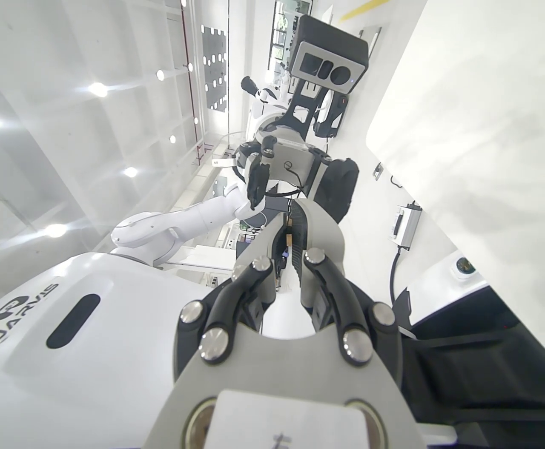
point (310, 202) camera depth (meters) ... 0.1
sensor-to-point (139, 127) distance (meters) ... 5.1
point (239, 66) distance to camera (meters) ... 6.7
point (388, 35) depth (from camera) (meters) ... 1.9
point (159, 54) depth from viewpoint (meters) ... 5.3
